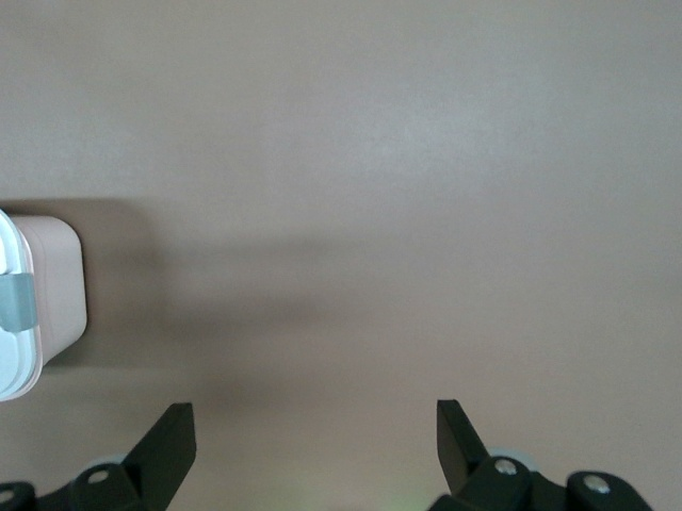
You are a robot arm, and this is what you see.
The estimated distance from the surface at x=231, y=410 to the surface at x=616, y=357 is 60 cm.
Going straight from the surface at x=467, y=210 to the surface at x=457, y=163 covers 7 cm.
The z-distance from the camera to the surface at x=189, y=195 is 59 cm.
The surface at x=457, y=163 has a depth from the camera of 57 cm.
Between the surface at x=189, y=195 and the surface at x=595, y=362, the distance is 65 cm.
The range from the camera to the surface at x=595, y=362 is 62 cm.
